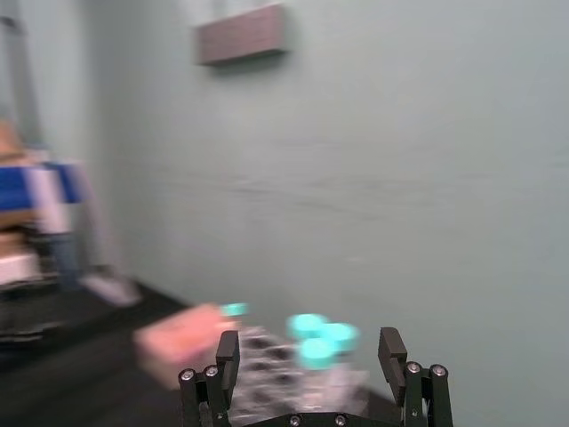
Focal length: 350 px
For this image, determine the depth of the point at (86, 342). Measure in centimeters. 54.6 cm
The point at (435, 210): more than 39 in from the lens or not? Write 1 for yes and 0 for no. 0
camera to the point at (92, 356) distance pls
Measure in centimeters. 51.6 cm
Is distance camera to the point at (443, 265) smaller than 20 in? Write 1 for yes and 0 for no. 0
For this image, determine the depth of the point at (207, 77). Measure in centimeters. 85.7 cm
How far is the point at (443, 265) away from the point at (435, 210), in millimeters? 108 mm
